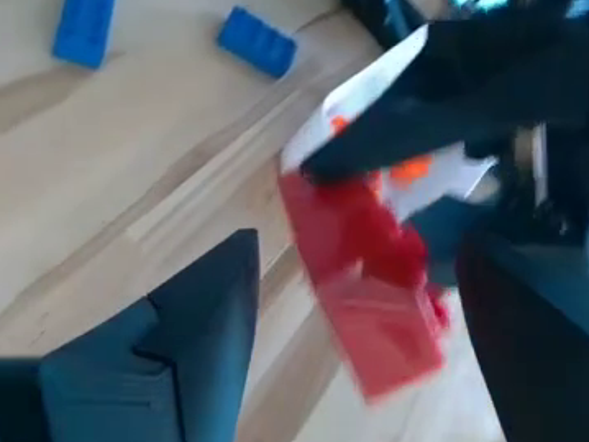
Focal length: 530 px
**Question:** A mislabeled point sits on the red block located at column 363, row 255 although it was supposed to mark the blue block located at column 250, row 40. Is the mistake an offset to the left or right? Return JSON.
**Answer:** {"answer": "right"}

**Question:** Loading items starting from the right side of the image, is the blue block located at column 250, row 40 loaded before or after the red block located at column 363, row 255? Return JSON.
**Answer:** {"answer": "after"}

**Question:** If you spun the picture half a turn, which of the blue block located at column 250, row 40 or the red block located at column 363, row 255 would sit higher in the frame? Return JSON.
**Answer:** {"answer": "the red block"}

